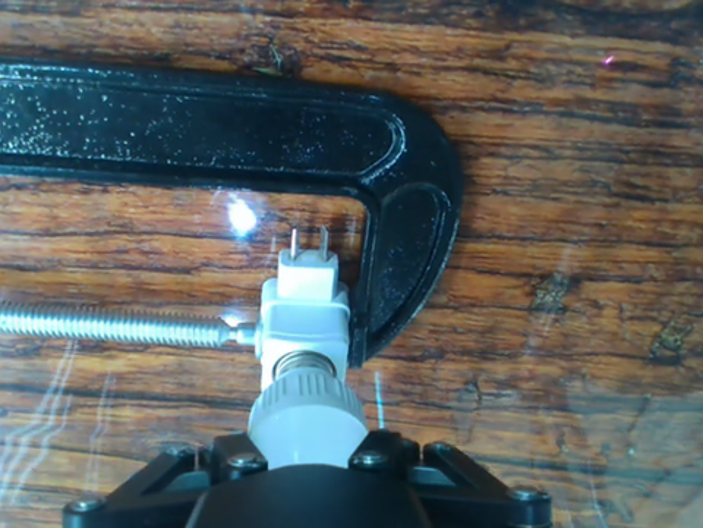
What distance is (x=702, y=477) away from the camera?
431 millimetres

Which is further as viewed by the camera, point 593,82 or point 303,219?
point 303,219

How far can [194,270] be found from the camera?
0.317 m

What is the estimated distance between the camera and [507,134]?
28.3 cm

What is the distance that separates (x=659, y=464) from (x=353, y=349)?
0.231 m

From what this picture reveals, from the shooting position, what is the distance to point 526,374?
1.216 ft

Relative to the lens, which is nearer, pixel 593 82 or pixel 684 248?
pixel 593 82

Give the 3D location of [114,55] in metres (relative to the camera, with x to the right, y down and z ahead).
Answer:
(-0.092, -0.081, 0.254)

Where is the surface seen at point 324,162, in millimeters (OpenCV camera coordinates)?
(-11, -42, 270)

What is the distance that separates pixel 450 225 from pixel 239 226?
0.314ft

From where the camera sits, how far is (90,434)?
0.385 metres

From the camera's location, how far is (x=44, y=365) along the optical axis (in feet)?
1.149

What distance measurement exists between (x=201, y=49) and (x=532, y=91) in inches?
5.25

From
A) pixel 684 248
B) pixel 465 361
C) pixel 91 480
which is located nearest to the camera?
pixel 684 248

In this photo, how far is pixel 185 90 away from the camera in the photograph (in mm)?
250

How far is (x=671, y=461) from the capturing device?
0.420 m

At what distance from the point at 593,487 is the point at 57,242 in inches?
13.91

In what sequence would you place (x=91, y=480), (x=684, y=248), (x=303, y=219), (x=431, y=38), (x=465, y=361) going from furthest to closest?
1. (x=91, y=480)
2. (x=465, y=361)
3. (x=684, y=248)
4. (x=303, y=219)
5. (x=431, y=38)

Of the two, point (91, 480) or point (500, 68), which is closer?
point (500, 68)

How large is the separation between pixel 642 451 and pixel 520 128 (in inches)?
9.40

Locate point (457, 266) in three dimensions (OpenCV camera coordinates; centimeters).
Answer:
(5.1, 0.1, 32.3)

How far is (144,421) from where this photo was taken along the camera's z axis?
1.246 ft
